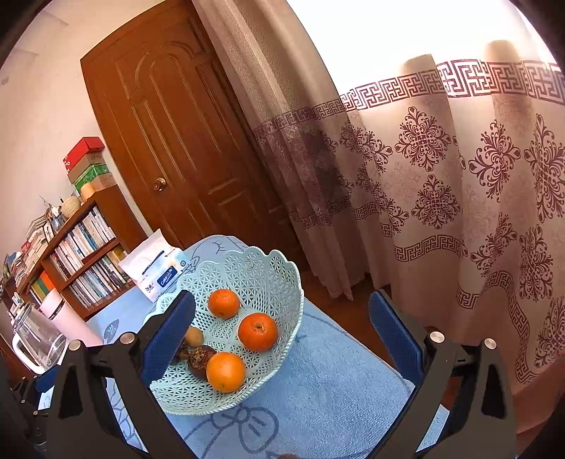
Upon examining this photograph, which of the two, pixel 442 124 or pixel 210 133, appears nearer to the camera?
pixel 442 124

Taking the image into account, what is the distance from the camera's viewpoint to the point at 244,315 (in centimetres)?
25.3

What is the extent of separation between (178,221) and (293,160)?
0.781 m

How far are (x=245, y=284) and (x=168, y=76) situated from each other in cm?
122.4

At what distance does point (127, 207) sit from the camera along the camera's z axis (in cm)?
103.1

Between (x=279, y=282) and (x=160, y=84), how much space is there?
4.093ft

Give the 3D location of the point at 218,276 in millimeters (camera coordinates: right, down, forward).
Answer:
(-88, 64, 293)

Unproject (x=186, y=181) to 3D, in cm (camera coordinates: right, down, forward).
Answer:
(-51.4, -27.4, 109.6)

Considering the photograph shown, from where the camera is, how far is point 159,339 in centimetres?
7.0

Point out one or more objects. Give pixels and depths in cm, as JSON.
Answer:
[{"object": "oranges", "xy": [258, 332], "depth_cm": 18.6}, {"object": "basket", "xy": [283, 275], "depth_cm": 23.6}]

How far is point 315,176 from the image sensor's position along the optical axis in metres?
0.751

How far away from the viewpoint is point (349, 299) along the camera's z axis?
0.994m

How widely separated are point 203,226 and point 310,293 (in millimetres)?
717

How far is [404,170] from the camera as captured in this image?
15.86 inches

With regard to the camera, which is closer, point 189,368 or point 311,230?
point 189,368

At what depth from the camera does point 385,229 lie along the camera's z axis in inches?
24.49

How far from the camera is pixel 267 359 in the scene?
188 millimetres

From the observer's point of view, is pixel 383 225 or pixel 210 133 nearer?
pixel 383 225
